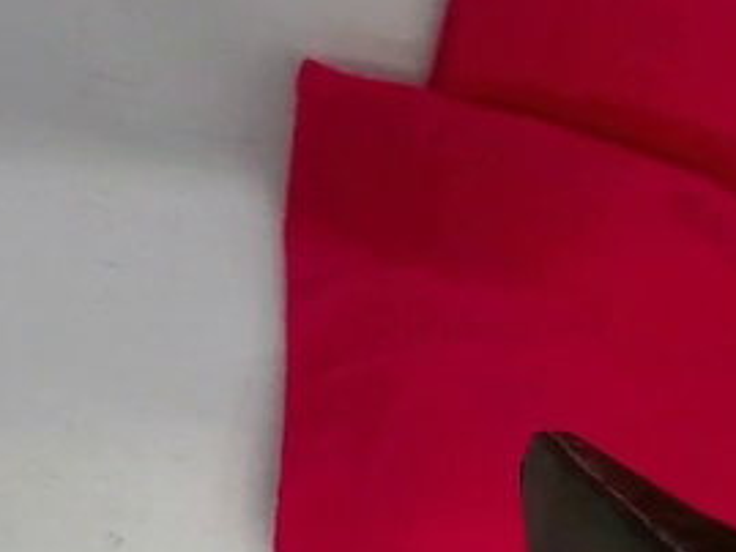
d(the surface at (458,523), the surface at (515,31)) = 10.0 centimeters
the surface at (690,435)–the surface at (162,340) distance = 10.1 centimeters
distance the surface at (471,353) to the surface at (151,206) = 6.4 centimeters
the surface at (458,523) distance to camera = 21.8 centimeters
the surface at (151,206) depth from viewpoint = 18.7 centimeters
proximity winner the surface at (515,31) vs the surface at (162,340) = The surface at (515,31)
